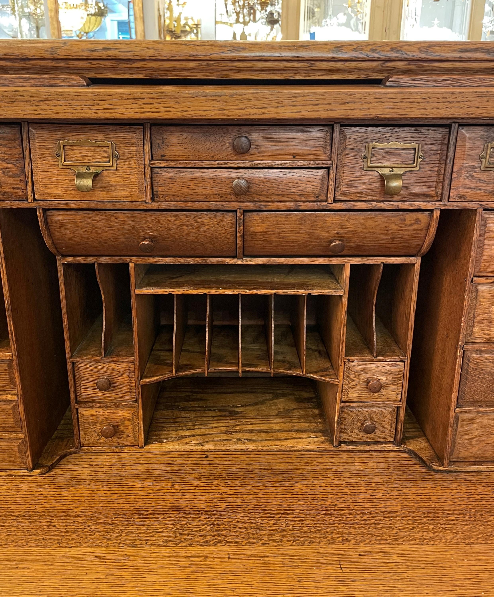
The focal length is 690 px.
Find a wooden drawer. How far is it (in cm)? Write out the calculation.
Position in the image: (143, 229)
Edge pixels: (50, 231), (235, 234)
Size in the image = sqrt((235 - 50)^2 + (234 - 231)^2) = 185 px
True size ≈ 26.6 cm
Distance = focal length * true size / size in the image = 690 * 26.6 / 185 = 99.2 cm
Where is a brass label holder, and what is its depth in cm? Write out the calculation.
Position in the image: (87, 166)
Edge pixels: (58, 162), (116, 162)
Size in the image = 116 - 58 = 58 px
True size ≈ 7.9 cm
Distance = focal length * true size / size in the image = 690 * 7.9 / 58 = 94.0 cm
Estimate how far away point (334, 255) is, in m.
1.020
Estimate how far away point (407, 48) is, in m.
0.897
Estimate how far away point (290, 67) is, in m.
0.906
